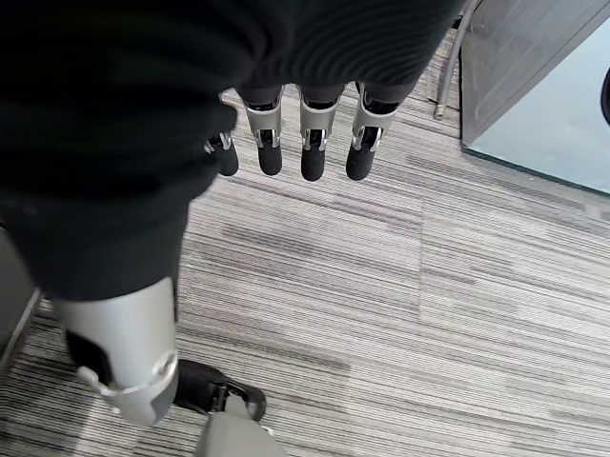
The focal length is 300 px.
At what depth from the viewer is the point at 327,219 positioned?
2.165 ft

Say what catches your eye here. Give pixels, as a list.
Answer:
- striped carpet (410,287)

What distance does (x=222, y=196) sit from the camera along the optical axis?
65.2 cm

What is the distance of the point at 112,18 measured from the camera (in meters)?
0.076

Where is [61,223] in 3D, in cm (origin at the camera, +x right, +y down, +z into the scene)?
(-7.3, -0.6, 9.7)

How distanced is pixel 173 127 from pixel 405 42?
87 mm

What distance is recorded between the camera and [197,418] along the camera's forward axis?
497 millimetres

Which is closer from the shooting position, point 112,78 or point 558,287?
point 112,78

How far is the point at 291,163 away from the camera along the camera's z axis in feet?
2.312

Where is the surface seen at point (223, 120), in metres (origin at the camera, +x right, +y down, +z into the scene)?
(-0.024, -0.044, 0.109)

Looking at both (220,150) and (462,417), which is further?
(462,417)

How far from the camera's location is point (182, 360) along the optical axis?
519mm

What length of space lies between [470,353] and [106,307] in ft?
2.152

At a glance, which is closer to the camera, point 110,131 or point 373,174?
point 110,131

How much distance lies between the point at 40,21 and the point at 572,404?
867 mm

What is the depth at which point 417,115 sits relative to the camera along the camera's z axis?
0.810 meters

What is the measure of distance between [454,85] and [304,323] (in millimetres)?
814

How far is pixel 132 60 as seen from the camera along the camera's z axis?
82 millimetres
